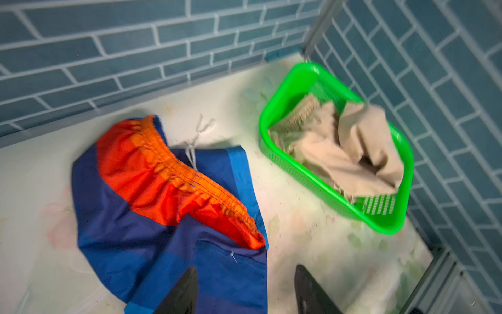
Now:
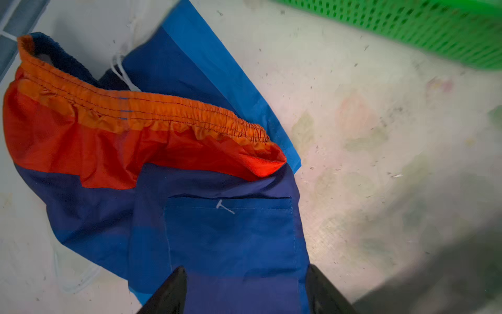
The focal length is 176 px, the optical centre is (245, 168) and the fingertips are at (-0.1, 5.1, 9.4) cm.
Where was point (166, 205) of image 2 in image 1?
[199, 244]
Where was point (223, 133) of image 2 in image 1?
[239, 217]
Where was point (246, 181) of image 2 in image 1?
[243, 247]
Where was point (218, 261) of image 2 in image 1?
[224, 289]
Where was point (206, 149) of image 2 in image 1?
[222, 220]
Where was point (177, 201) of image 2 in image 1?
[206, 244]
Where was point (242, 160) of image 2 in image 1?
[245, 235]
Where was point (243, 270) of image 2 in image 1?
[236, 299]
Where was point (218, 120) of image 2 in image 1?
[239, 209]
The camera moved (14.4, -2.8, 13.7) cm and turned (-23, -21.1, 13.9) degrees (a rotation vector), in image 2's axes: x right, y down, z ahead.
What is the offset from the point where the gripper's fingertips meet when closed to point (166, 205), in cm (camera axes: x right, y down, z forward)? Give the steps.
Same point in image 1: (199, 244)
Lens distortion: small
Corrected for the turn = (199, 244) rotated by (23, 21.1, -13.9) degrees = (276, 169)
Disparity in x = 276 - 166 = 110 px
Pixels from centre = 276 - 245 = 31 px
Depth = (focal length * move right - pixels from centre * move ahead) / disparity = (176 * 14.4 - 31 * 13.7) / 110 = (2534.4 - 424.7) / 110 = 2109.7 / 110 = 19.2 cm
Right of the camera ~ -8.5 cm
Down from the camera ~ 3.7 cm
Offset = (right, down, depth) - fingertips = (-8.5, 3.7, 19.2) - (-0.1, 5.1, 9.4) = (-8.4, -1.4, 9.8) cm
Between the fingers? no
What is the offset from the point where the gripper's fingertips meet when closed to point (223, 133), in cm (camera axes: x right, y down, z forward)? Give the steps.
Same point in image 1: (239, 217)
Lens distortion: small
Corrected for the turn = (239, 217) rotated by (23, 21.1, -13.9) degrees = (309, 137)
Disparity in x = 309 - 223 = 86 px
Pixels from centre = 309 - 245 = 64 px
Depth = (focal length * move right - pixels from centre * move ahead) / disparity = (176 * 14.4 - 64 * 13.7) / 86 = (2534.4 - 876.8) / 86 = 1657.6 / 86 = 19.3 cm
Right of the camera ~ -2.5 cm
Down from the camera ~ -3.6 cm
Offset = (right, down, depth) - fingertips = (-2.5, -3.6, 19.3) - (-0.1, 5.1, 9.4) = (-2.4, -8.7, 9.9) cm
Between the fingers? no
